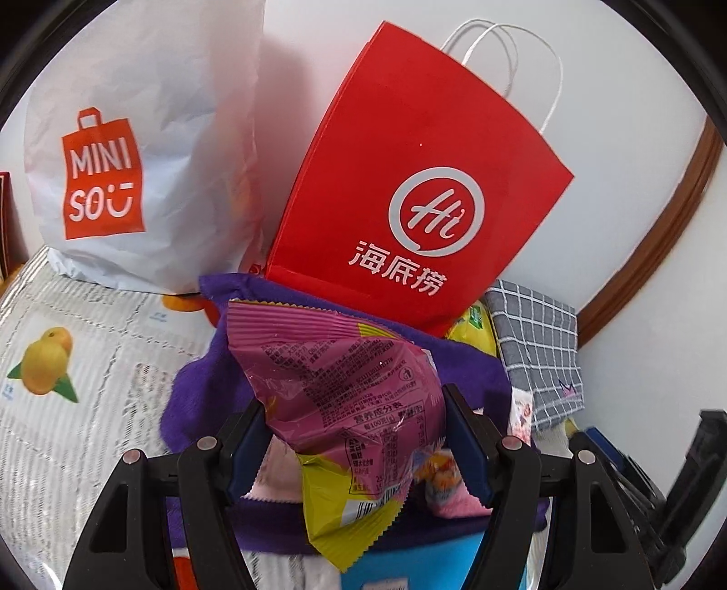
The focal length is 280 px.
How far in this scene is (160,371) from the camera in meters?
0.167

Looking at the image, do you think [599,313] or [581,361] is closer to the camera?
[599,313]

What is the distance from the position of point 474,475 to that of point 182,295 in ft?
0.861

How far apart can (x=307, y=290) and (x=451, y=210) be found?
0.148 metres

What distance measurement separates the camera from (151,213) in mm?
143

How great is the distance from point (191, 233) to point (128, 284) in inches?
3.67

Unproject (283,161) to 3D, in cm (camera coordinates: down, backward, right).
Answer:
(-16.7, -26.2, -8.1)

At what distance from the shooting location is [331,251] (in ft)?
0.773

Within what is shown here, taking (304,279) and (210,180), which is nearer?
(210,180)

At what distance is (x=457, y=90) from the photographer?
0.139 metres

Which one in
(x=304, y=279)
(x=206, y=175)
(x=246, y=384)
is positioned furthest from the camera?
(x=304, y=279)

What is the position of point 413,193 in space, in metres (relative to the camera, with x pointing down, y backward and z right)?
(-0.095, -0.199, 0.043)

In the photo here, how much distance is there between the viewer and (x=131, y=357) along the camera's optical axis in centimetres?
16.0

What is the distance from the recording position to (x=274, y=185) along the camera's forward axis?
11.03 inches

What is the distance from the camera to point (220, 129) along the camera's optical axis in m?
0.130

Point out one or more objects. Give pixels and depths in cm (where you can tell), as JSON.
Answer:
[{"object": "purple cloth", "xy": [200, 386], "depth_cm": 14.8}, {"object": "magenta snack bag", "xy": [346, 386], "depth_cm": 9.3}, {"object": "red paper bag", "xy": [418, 182], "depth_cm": 19.3}, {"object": "white MINISO bag", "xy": [136, 150]}]

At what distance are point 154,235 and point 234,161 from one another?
0.260 ft

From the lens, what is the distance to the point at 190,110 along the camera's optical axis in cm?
10.5
